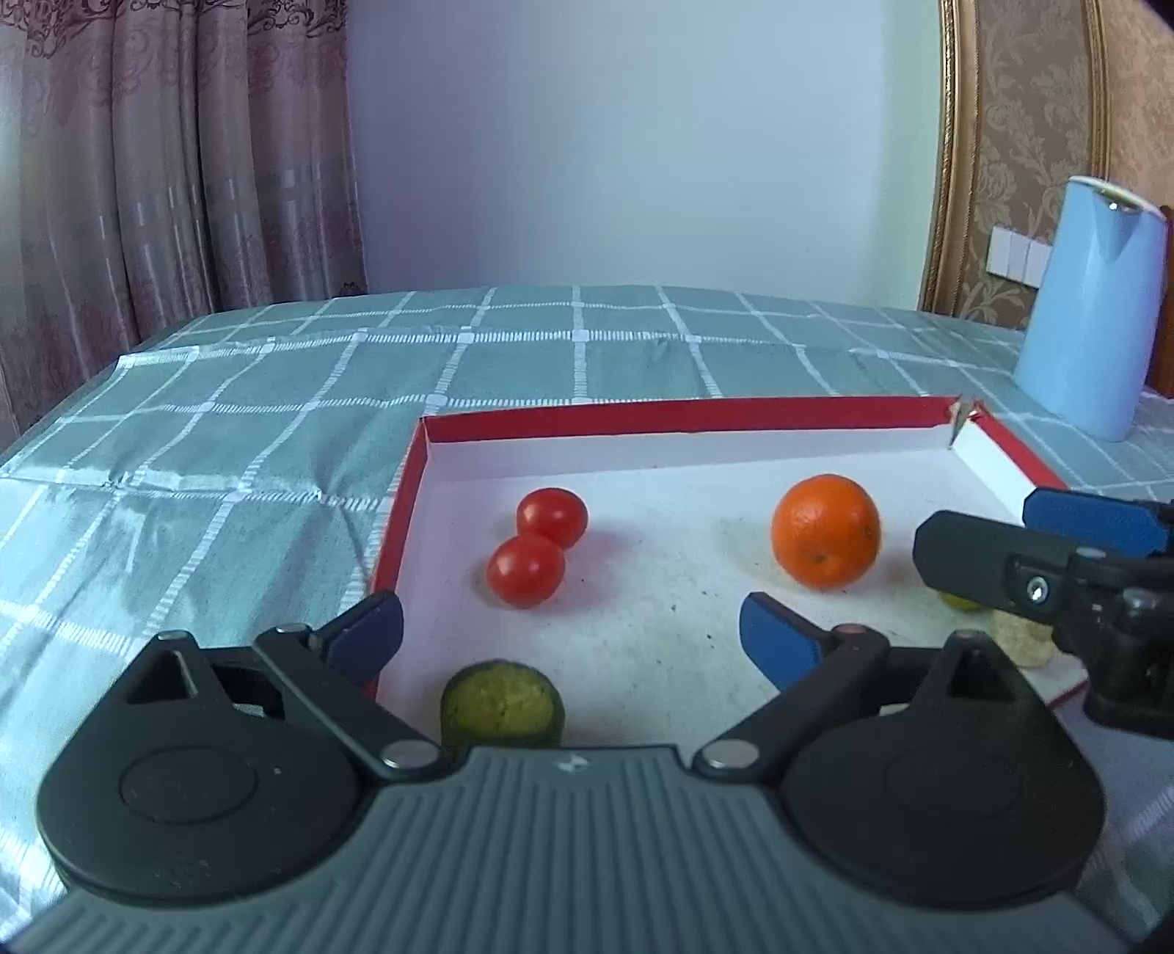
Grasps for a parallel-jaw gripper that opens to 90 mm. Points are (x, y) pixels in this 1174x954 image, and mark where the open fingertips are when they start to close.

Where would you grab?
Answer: [[732, 558], [892, 554]]

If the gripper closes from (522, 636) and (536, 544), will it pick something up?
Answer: Yes

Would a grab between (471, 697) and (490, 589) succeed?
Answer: No

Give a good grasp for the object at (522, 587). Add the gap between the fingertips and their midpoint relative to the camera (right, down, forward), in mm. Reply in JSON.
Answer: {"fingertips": [[437, 577], [626, 584]], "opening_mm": 70, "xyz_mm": [-15, 43, 196]}

